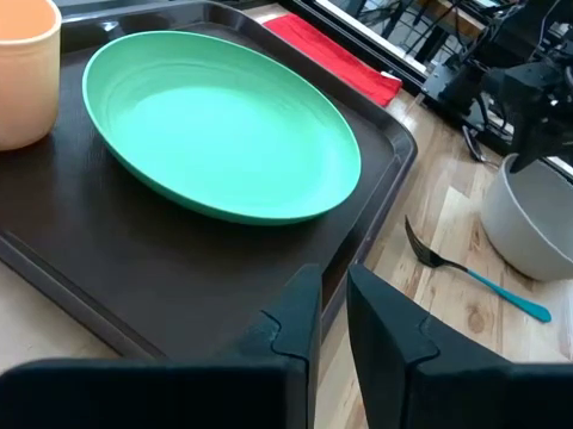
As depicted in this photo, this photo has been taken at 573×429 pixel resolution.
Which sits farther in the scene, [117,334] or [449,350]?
[117,334]

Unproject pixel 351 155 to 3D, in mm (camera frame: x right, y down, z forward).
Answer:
(66, -60, 390)

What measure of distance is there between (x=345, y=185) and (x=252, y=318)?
0.156 meters

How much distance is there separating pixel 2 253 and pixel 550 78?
49.8cm

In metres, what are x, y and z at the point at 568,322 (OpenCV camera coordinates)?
(0.318, 0.122, 0.417)

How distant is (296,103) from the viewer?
43.7 cm

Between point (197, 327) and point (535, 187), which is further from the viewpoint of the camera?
point (535, 187)

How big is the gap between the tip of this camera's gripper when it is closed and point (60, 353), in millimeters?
185

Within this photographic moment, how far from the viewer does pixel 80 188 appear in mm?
288

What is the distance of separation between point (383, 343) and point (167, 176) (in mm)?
276

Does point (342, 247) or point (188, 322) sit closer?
point (188, 322)

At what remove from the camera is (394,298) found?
81mm

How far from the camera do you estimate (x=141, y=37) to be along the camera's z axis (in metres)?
0.370

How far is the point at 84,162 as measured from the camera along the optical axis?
1.000ft

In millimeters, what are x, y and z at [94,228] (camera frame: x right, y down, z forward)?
(-132, 10, 271)

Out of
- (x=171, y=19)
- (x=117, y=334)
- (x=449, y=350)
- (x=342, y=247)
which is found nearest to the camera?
(x=449, y=350)

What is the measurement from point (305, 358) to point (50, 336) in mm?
213

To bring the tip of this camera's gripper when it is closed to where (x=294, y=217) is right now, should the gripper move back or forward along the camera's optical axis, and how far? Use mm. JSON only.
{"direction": "forward", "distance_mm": 189}

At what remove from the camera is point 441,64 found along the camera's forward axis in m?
0.751

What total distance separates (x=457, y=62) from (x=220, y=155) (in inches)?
23.73

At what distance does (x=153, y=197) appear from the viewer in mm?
309

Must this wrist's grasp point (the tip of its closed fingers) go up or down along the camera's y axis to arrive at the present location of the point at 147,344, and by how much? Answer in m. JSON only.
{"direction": "down", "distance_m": 0.058}

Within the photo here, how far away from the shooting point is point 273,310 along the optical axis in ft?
0.251

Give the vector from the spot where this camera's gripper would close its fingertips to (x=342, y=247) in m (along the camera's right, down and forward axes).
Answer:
(0.036, 0.010, 0.242)

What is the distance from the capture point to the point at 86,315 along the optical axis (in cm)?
21.4

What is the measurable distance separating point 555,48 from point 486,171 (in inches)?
8.57

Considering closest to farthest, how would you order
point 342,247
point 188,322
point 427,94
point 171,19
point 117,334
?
point 117,334 < point 188,322 < point 342,247 < point 171,19 < point 427,94
